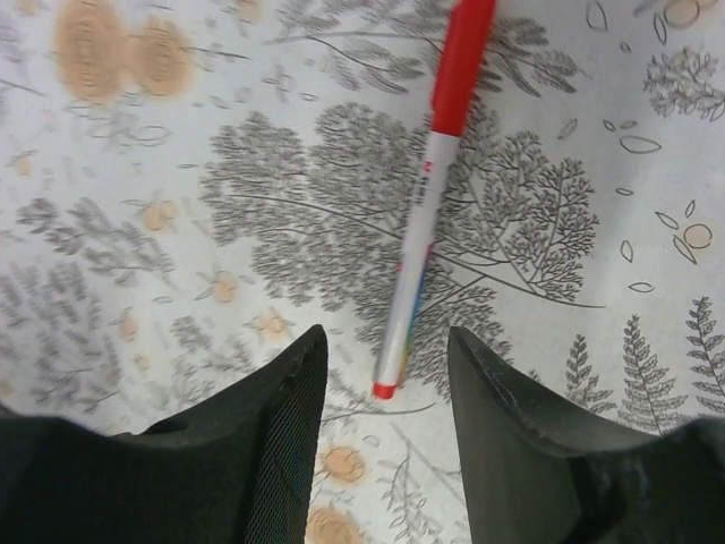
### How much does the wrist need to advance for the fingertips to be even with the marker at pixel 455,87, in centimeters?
5.9 cm

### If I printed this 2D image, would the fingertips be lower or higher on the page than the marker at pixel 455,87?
lower

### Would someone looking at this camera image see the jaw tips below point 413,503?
no

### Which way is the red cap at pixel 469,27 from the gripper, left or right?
right

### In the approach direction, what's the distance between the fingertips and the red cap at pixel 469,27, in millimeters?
68 mm

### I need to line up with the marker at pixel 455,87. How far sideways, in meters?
0.020 m right

